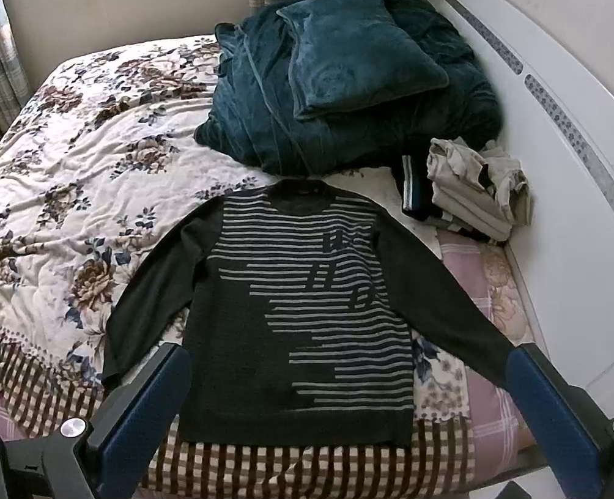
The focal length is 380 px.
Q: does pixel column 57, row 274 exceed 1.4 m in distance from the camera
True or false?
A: false
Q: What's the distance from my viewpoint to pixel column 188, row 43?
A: roughly 1.467 m
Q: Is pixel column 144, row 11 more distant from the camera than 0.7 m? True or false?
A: true
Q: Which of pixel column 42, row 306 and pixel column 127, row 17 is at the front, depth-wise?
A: pixel column 42, row 306
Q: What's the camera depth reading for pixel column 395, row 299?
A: roughly 0.798 m
